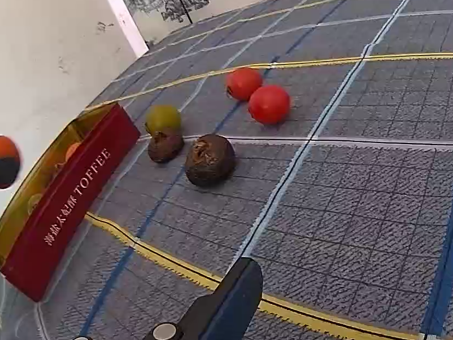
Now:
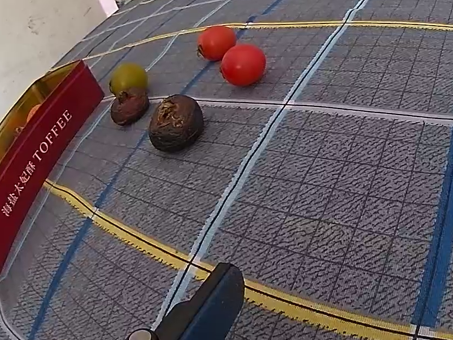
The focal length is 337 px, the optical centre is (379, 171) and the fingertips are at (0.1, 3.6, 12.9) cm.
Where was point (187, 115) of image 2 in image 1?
[219, 152]
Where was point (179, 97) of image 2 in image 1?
[211, 137]
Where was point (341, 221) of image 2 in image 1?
[360, 243]
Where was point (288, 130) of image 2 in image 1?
[313, 164]
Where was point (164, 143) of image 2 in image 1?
[199, 179]
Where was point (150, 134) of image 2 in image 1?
[186, 171]
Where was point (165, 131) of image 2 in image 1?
[199, 168]
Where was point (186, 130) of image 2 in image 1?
[219, 166]
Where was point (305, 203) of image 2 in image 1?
[328, 228]
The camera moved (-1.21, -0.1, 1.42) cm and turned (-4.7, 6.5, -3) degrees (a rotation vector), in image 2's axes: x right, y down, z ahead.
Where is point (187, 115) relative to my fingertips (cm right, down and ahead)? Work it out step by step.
In image 1: (219, 152)
Lens distortion: too large to triangulate
Depth: about 17.8 cm
Right of the camera: about -11.6 cm
Down from the camera: about -3.4 cm
Offset = (right, down, depth) - fingertips = (-11.6, -3.4, 17.8) - (0.1, 3.6, 12.9) = (-11.7, -7.0, 4.9) cm
Between the fingers? no
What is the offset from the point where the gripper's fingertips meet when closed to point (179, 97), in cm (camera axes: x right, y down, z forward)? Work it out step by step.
In image 1: (211, 137)
Lens distortion: too large to triangulate
Depth: about 18.3 cm
Right of the camera: about -12.7 cm
Down from the camera: about -4.7 cm
Offset = (right, down, depth) - fingertips = (-12.7, -4.7, 18.3) - (0.1, 3.6, 12.9) = (-12.8, -8.3, 5.4) cm
Between the fingers? no
